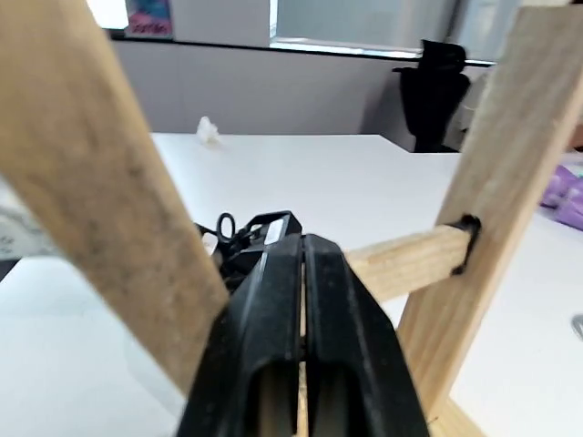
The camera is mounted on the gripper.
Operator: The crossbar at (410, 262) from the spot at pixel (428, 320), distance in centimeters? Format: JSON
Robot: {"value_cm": 5.9}
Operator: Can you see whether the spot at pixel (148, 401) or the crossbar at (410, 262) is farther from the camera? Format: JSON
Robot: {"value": "spot at pixel (148, 401)"}
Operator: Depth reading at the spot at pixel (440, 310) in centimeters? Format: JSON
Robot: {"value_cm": 15.0}
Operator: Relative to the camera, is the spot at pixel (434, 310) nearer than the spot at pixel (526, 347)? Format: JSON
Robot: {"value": true}
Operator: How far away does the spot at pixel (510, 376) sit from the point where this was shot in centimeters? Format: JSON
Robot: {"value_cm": 21.3}
